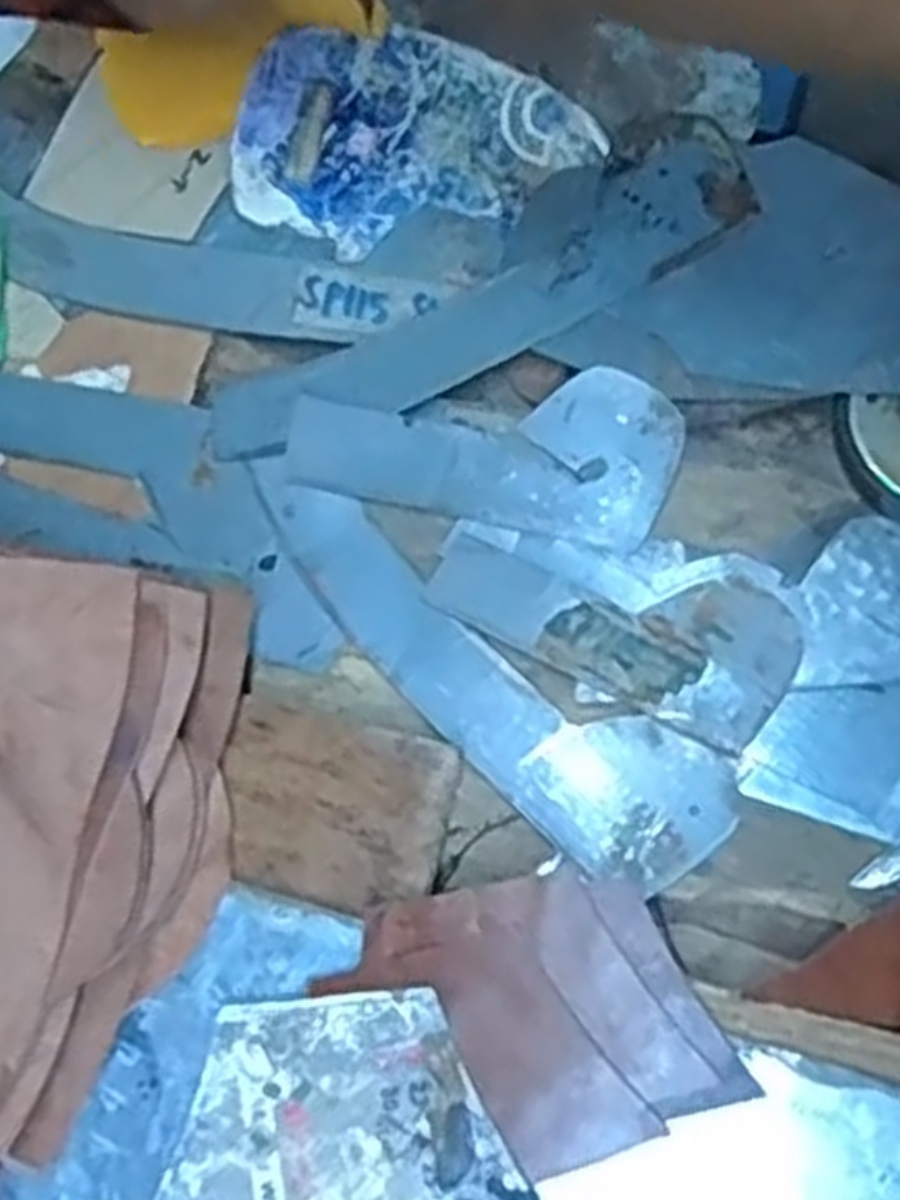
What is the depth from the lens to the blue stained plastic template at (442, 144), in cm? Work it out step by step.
Edges: (229, 153), (608, 141)
True size across the line of sight ≈ 14.8 cm
Size in pixels = √((608 − 229)² + (153 − 141)²) = 379 px
Focal length ≈ 1280 px
Depth = focal length × true size / size in pixels = 1280 × 14.8 / 379 = 50.0 cm
